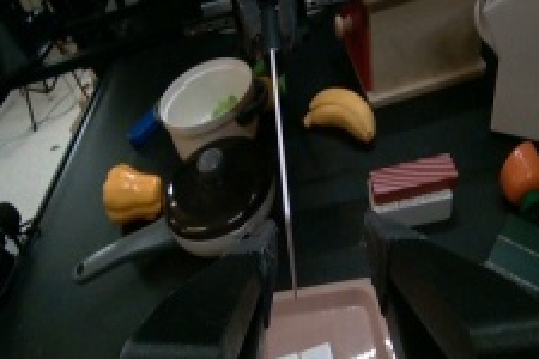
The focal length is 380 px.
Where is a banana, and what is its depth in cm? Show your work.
Position in the image: (331, 106)
Edge pixels: (311, 103), (376, 121)
Size in the image = sqrt((376 - 311)**2 + (121 - 103)**2) = 67 px
Real size ~ 8.3 cm
Distance from the camera = focal length * real size / size in the image = 380 * 8.3 / 67 = 47.1 cm
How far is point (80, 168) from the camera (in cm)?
52.5
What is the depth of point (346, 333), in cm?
29.5
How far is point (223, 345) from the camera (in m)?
0.077
